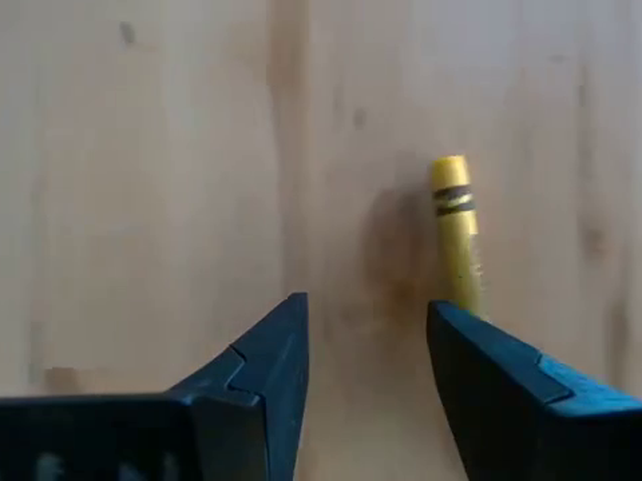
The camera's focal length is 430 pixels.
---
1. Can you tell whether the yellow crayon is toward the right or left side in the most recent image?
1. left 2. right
2
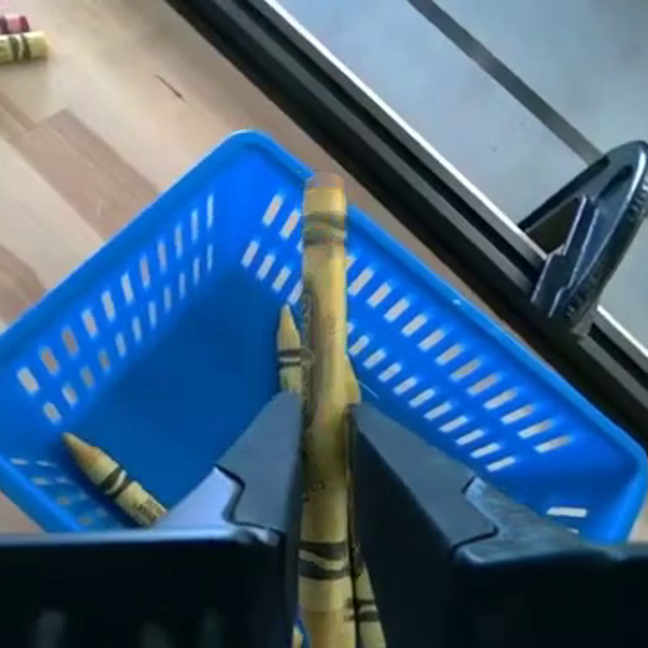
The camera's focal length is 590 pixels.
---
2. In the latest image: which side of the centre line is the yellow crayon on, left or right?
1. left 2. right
1
